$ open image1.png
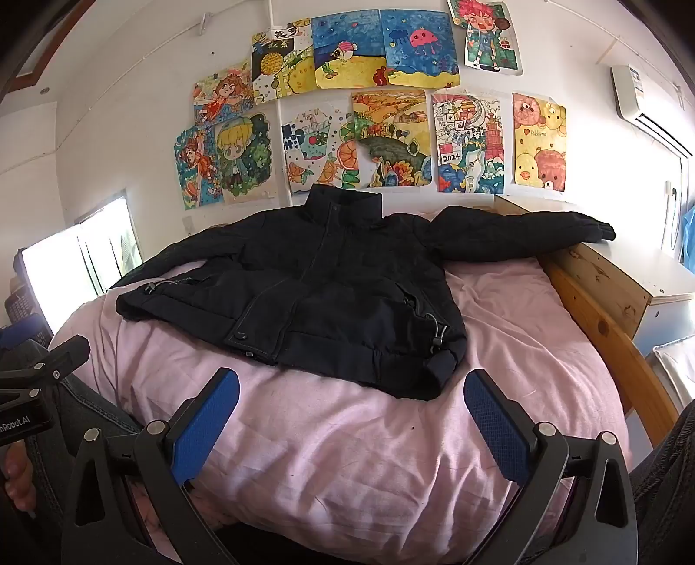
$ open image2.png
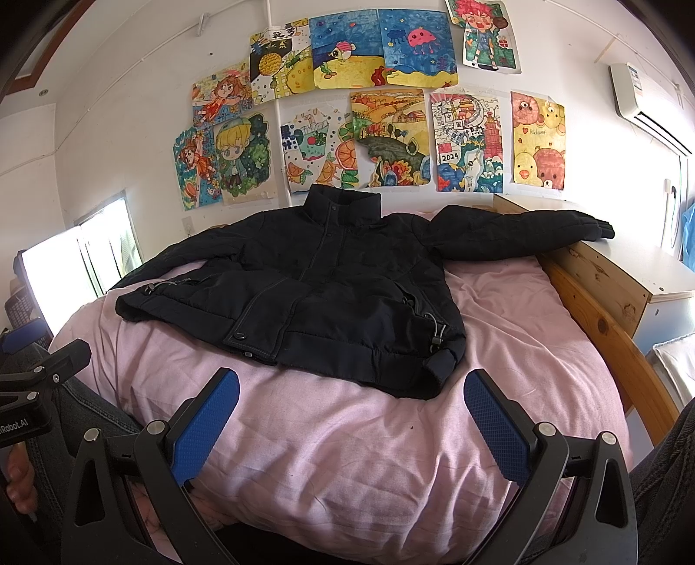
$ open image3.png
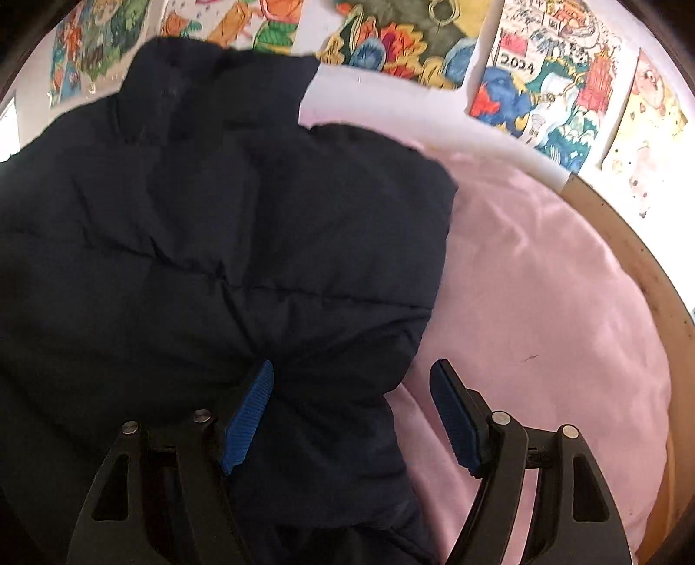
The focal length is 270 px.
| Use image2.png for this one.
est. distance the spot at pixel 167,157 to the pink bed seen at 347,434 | 53.2 in |
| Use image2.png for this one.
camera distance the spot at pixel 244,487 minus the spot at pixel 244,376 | -3.2 in |
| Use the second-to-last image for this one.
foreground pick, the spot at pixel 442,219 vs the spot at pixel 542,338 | the spot at pixel 542,338 |
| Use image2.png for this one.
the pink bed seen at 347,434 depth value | 8.8 in |
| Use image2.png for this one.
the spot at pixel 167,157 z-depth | 36.4 in |
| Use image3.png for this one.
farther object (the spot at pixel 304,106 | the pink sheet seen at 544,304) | the spot at pixel 304,106 |
